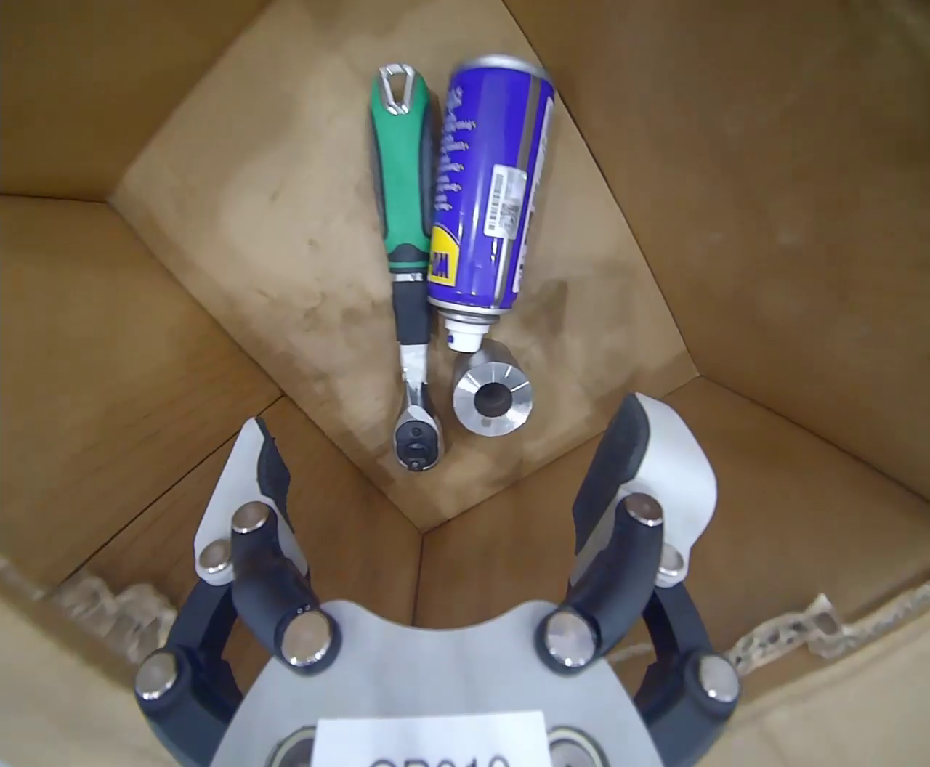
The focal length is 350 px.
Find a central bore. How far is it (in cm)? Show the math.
Location: (493, 396)
Edges: (474, 400), (511, 400)
Size in pixels = 511 - 474 = 37 px
Actual size ≈ 2.0 cm
Distance = focal length × actual size / size in pixels = 350 × 2.0 / 37 = 18.9 cm
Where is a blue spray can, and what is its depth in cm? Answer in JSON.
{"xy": [487, 189], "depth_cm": 14.8}
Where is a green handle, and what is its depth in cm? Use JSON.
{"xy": [408, 238], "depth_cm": 17.1}
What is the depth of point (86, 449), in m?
0.116
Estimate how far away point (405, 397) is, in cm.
21.2
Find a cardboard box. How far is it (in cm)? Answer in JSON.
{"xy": [761, 217], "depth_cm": 10.4}
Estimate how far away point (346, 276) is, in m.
0.201
